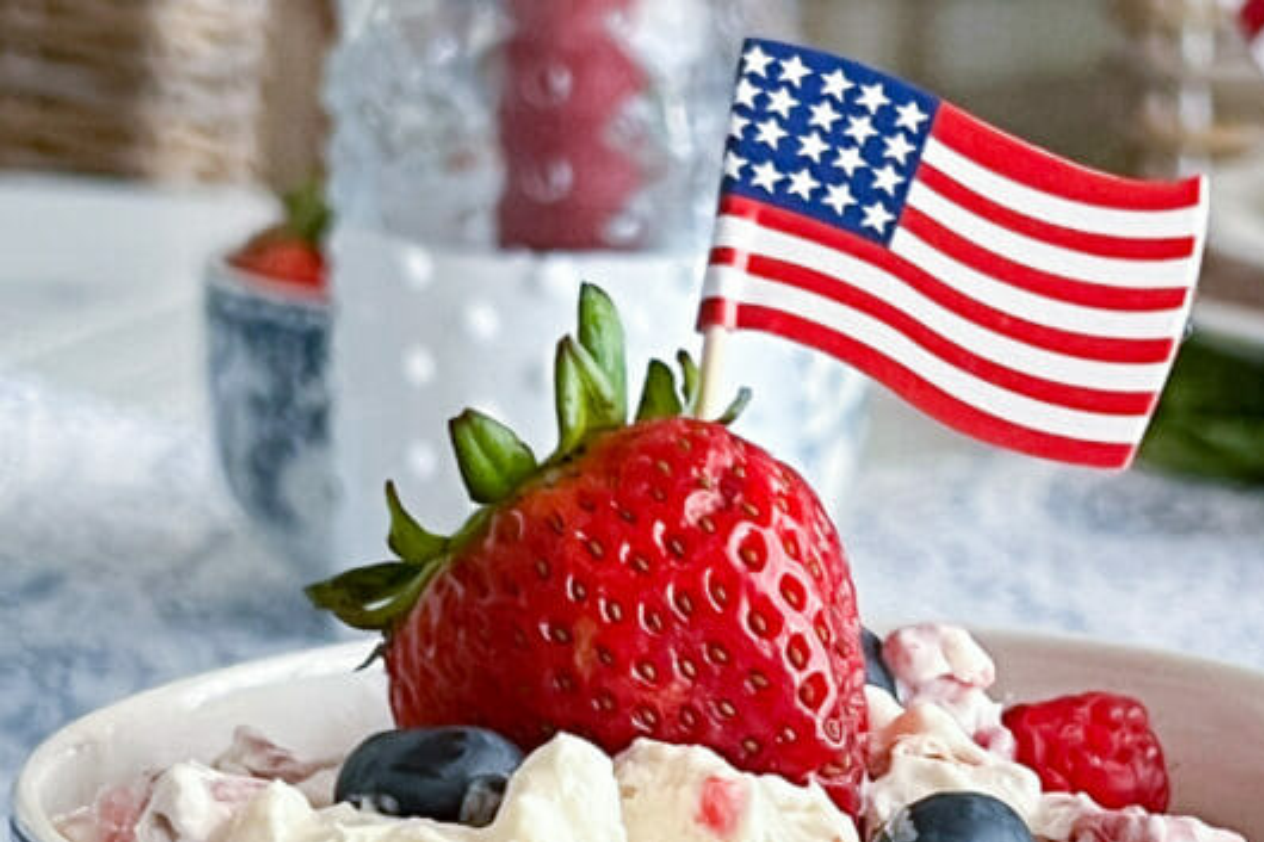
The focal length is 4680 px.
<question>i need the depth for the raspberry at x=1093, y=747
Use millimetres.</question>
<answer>Seen from the camera, the raspberry at x=1093, y=747 lies at a depth of 402 millimetres.</answer>
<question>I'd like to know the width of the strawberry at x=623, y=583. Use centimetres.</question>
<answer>The strawberry at x=623, y=583 has a width of 3 centimetres.</answer>
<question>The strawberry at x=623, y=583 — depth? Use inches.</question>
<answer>Measured from the camera, the strawberry at x=623, y=583 is 15 inches away.</answer>
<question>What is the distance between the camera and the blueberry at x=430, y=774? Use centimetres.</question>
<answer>Measured from the camera, the blueberry at x=430, y=774 is 37 centimetres away.</answer>
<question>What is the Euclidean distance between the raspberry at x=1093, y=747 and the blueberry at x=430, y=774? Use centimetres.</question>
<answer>The distance from the raspberry at x=1093, y=747 to the blueberry at x=430, y=774 is 6 centimetres.</answer>
